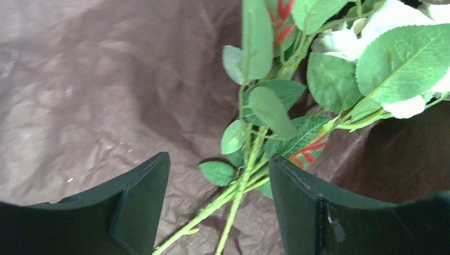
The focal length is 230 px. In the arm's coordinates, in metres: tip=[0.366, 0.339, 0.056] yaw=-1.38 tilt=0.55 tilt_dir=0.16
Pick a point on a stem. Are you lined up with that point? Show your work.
Stem: pixel (242, 181)
Where the gripper would land: (217, 138)
Error right in the image ≈ 0.020 m
Error up in the image ≈ -0.030 m
Image right, in the arm's axes = (cos(yaw), sin(yaw)) = (cos(-1.38), sin(-1.38)) = (0.190, -0.982)
Image up, in the arm's axes = (-sin(yaw), cos(yaw)) = (0.982, 0.190)
Move = error right * image right + error up * image up = 0.020 * (0.190, -0.982) + (-0.030) * (0.982, 0.190) = (-0.026, -0.025) m
Goal = tip + move = (0.366, 0.339) + (-0.026, -0.025) = (0.340, 0.314) m
Length of the move = sqrt((-0.026)^2 + (-0.025)^2) = 0.036 m
Lined up (within 0.02 m)? 0.036 >= 0.02, so no
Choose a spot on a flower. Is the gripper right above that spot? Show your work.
Flower: pixel (341, 42)
Where the gripper would land: (217, 138)
Error right in the image ≈ 0.070 m
Error up in the image ≈ 0.071 m
Image right, in the arm's axes = (cos(yaw), sin(yaw)) = (cos(-1.38), sin(-1.38)) = (0.190, -0.982)
Image up, in the arm's axes = (-sin(yaw), cos(yaw)) = (0.982, 0.190)
Move = error right * image right + error up * image up = 0.070 * (0.190, -0.982) + 0.071 * (0.982, 0.190) = (0.083, -0.055) m
Goal = tip + move = (0.366, 0.339) + (0.083, -0.055) = (0.449, 0.284) m
Length of the move = sqrt(0.083^2 + (-0.055)^2) = 0.100 m
Lined up (within 0.02 m)? 0.100 >= 0.02, so no
